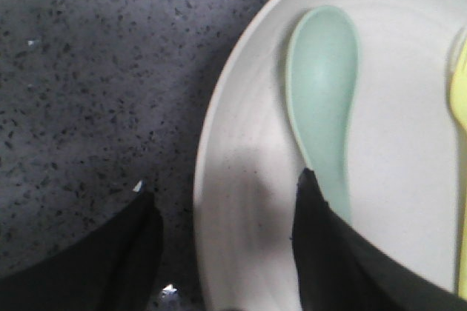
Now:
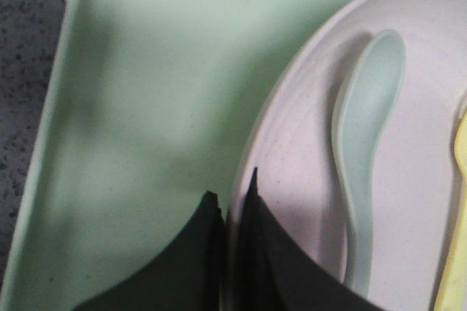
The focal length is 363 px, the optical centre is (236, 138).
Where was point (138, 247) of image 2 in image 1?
out of view
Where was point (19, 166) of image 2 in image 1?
out of view
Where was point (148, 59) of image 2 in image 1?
out of view
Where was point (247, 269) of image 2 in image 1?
on the gripper
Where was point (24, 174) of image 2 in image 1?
out of view
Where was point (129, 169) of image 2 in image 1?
out of view
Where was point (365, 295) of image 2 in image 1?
out of view
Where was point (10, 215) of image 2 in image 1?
out of view
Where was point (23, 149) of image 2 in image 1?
out of view
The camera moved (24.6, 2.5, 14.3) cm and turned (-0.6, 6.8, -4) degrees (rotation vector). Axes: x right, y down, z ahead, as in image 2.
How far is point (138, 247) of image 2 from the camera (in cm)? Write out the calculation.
Match in image 1: out of view, so can't triangulate
Estimated depth ≈ 13.1 cm
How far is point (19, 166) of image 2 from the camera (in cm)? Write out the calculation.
Match in image 1: out of view, so can't triangulate
Estimated depth ≈ 11.8 cm
